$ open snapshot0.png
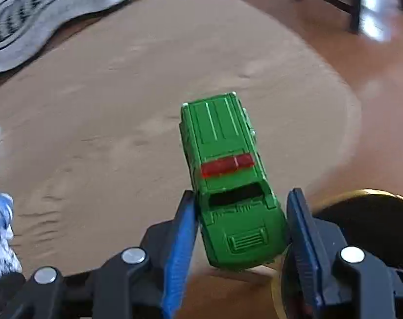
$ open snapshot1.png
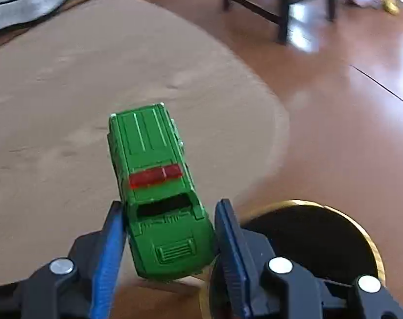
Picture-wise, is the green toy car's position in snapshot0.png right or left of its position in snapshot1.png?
right

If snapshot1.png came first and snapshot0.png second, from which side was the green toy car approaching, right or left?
left

